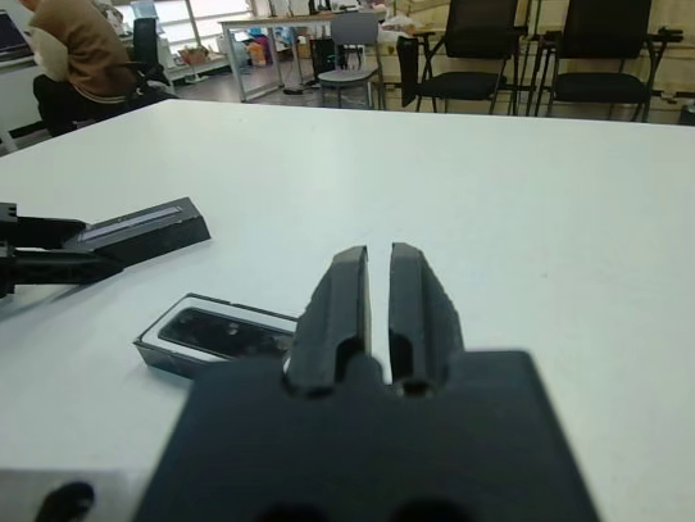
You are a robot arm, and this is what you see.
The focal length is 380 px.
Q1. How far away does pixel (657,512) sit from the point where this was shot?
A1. It's roughly 15.0 centimeters from the lens.

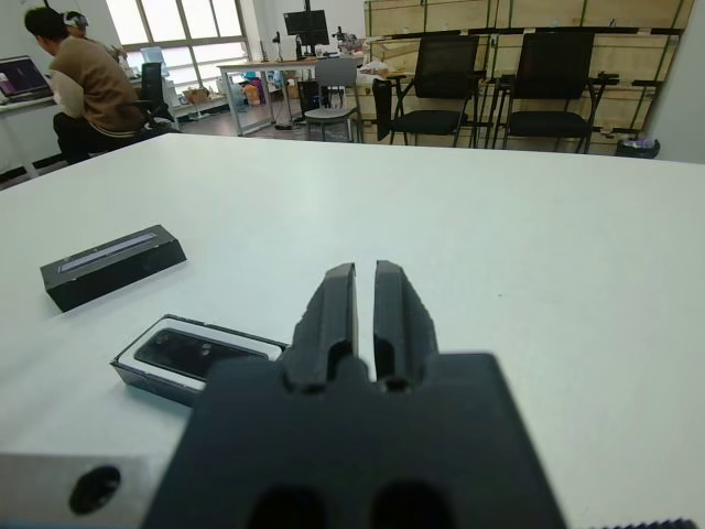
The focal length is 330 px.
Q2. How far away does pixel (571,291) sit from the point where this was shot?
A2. It's roughly 27.7 centimeters from the lens.

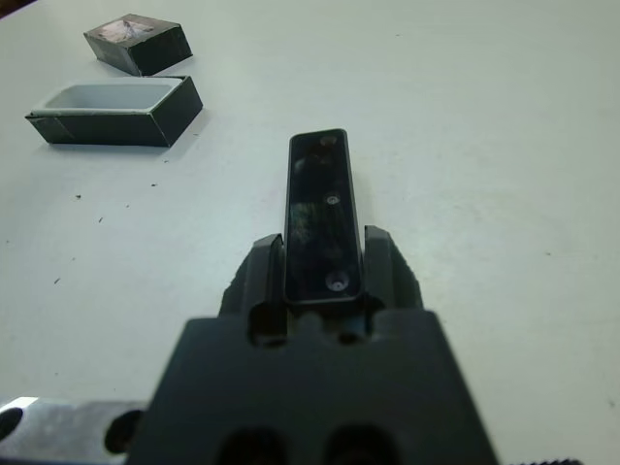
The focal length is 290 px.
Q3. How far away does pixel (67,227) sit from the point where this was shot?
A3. It's roughly 15.3 centimeters from the lens.

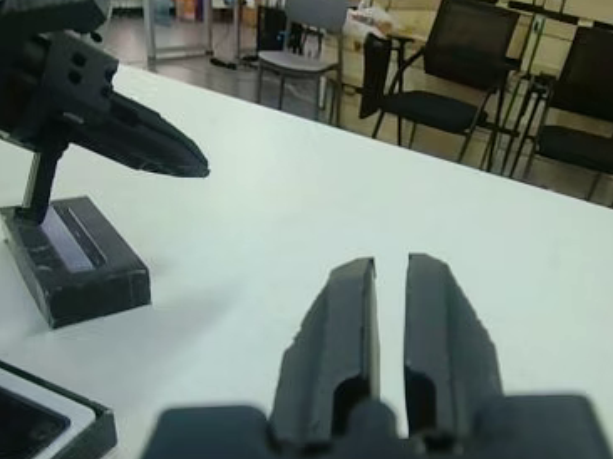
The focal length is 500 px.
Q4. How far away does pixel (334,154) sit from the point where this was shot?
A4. It's roughly 63.9 centimeters from the lens.

